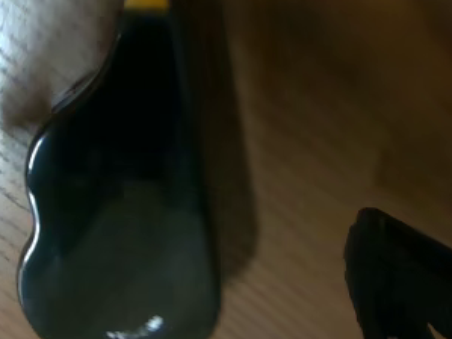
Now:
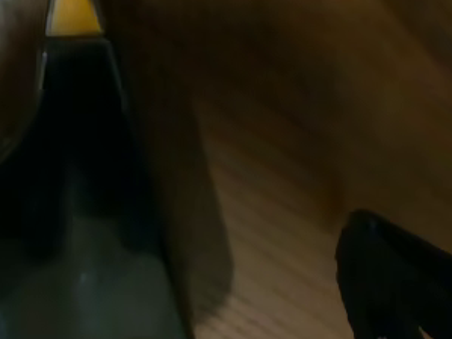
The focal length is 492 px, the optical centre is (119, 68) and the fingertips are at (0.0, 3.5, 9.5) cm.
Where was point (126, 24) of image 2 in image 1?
[186, 5]
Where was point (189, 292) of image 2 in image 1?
[220, 254]
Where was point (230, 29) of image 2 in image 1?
[276, 16]
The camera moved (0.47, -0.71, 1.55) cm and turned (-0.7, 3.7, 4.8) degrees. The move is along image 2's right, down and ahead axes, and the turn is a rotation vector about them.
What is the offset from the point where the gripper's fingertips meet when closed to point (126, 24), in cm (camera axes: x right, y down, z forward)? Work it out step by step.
Match in image 1: (186, 5)
Lens distortion: small
With the camera's turn undone = (186, 5) rotated by (0.7, -3.7, -4.8) degrees = (148, -5)
Parallax in y = -5 − 24 = -29 px
Pixels from centre = -5 − 68 = -73 px
Depth = (focal length × move down − pixels from centre × move ahead) ÷ parallax = (492 × (-0.71) − (-73) × 1.55) ÷ (-29) = (-349.32 − (-113.15)) ÷ (-29) = -236.17 ÷ (-29) = 8.1 cm
Right of the camera = (x − centre x) × depth ÷ focal length = (126 − 119) × 8.1 ÷ 492 = 0.1 cm
Down from the camera = (y − centre y) × depth ÷ focal length = (24 − 68) × 8.1 ÷ 492 = -0.7 cm
Offset = (right, down, depth) − fingertips = (0.1, -0.7, 8.1) − (0.0, 3.5, 9.5) = (0.1, -4.2, -1.4) cm
Is that point where the fingertips would close? no
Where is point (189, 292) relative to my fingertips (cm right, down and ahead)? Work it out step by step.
Match in image 1: (220, 254)
Lens distortion: small
With the camera's turn undone = (220, 254) rotated by (0.7, -3.7, -4.8) degrees = (202, 237)
Parallax in y = 237 − 292 = -55 px
Pixels from centre = 237 − 68 = 169 px
Depth = (focal length × move down − pixels from centre × move ahead) ÷ parallax = (492 × (-0.71) − 169 × 1.55) ÷ (-55) = (-349.32 − 261.95) ÷ (-55) = -611.27 ÷ (-55) = 11.1 cm
Right of the camera = (x − centre x) × depth ÷ focal length = (189 − 119) × 11.1 ÷ 492 = 1.6 cm
Down from the camera = (y − centre y) × depth ÷ focal length = (292 − 68) × 11.1 ÷ 492 = 5.1 cm
Offset = (right, down, depth) − fingertips = (1.6, 5.1, 11.1) − (0.0, 3.5, 9.5) = (1.6, 1.6, 1.6) cm
Is that point where the fingertips would close? no
